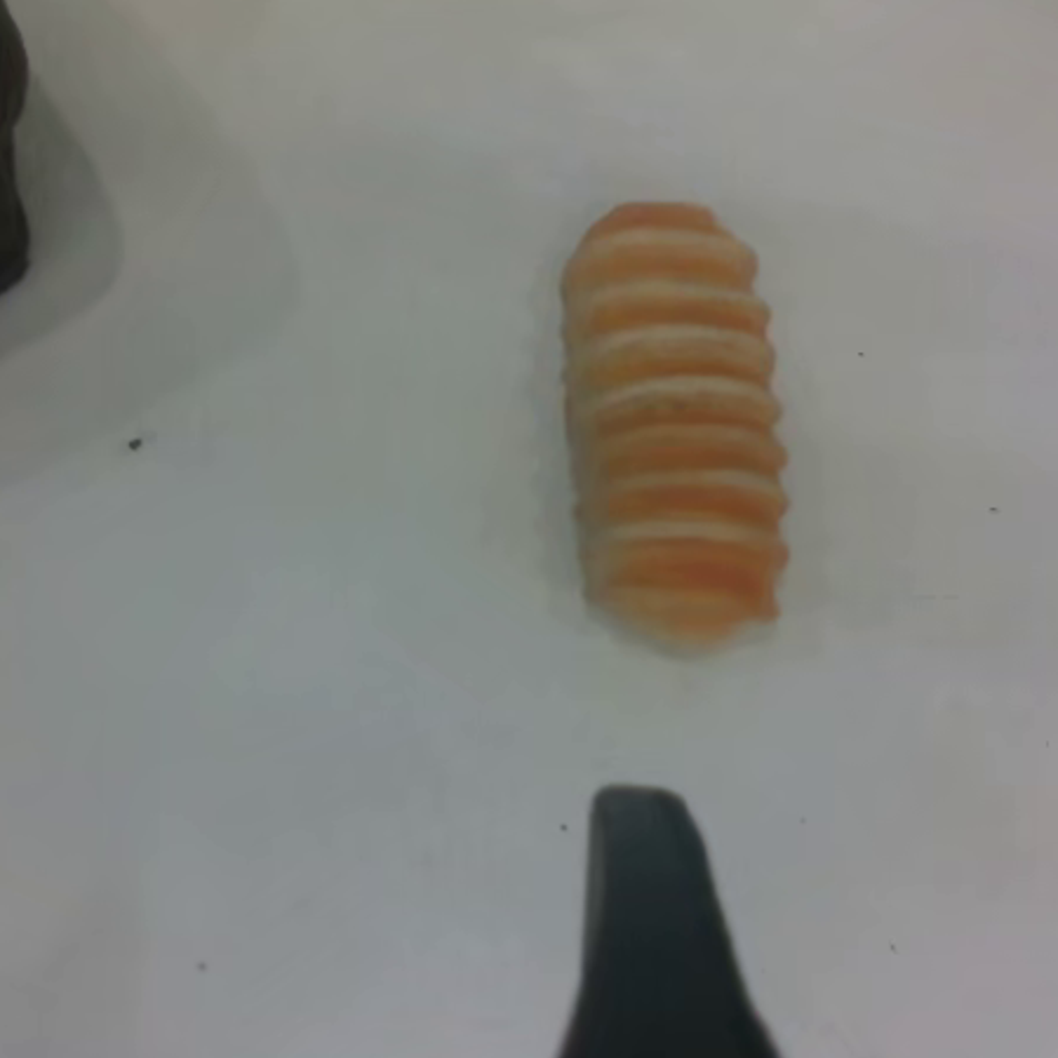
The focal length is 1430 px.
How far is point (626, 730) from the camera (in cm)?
43.2
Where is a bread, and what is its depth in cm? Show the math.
Position in the image: (671, 417)
Endpoints: (566, 437), (779, 415)
Size in pixels = √((779 − 566)² + (437 − 415)²) = 214 px
Physical size ≈ 6.4 cm
Distance = focal length × physical size / size in pixels = 1430 × 6.4 / 214 = 42.8 cm
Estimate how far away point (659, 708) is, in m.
0.434
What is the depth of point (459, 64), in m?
0.541
